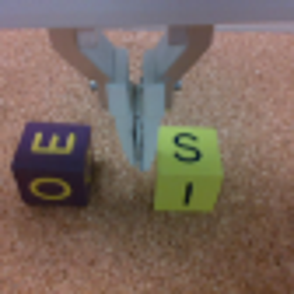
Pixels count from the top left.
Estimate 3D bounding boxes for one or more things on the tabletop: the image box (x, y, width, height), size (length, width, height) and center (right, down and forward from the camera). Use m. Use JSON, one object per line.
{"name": "yellow letter cube", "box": [154, 126, 70, 88], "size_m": [0.035, 0.035, 0.034], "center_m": [0.022, 0.014, 0.208]}

